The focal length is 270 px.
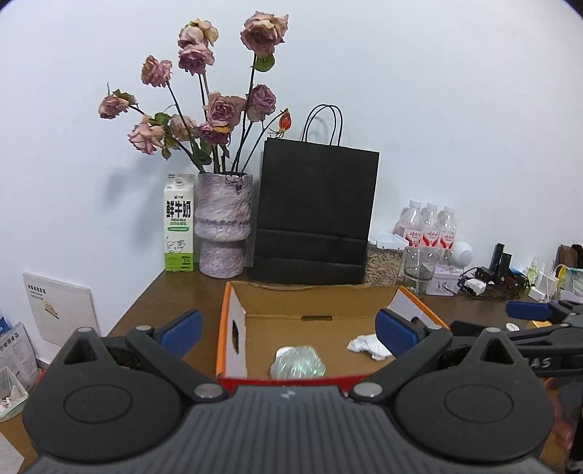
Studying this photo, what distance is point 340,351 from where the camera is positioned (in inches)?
16.18

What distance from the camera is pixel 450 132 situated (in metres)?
0.65

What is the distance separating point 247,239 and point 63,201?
65.5 cm

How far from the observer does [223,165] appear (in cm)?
54.6

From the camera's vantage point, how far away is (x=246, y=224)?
616 millimetres

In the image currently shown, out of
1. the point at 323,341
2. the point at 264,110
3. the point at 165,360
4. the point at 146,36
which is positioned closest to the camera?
the point at 165,360

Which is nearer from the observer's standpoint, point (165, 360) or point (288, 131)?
point (165, 360)

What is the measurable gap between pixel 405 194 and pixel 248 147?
444mm

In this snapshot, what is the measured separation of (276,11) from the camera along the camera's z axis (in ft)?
1.78

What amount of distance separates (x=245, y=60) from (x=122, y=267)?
0.70m

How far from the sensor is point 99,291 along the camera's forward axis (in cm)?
75.5

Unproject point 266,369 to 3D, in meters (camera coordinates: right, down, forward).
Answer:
(-0.032, 0.176, 0.355)

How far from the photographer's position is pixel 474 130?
2.130ft

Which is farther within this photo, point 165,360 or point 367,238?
point 367,238

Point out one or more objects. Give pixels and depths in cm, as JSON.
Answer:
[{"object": "white cap", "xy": [415, 204], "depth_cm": 67.5}, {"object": "black paper bag", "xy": [313, 219], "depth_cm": 60.2}, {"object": "milk carton", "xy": [179, 228], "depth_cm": 60.7}, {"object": "crumpled white tissue", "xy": [368, 346], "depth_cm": 39.5}, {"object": "open cardboard box", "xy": [313, 299], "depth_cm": 49.0}]

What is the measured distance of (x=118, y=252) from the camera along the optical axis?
719mm

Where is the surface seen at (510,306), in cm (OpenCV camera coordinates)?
(23.2, 6.5, 21.1)

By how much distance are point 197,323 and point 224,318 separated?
22.1 cm
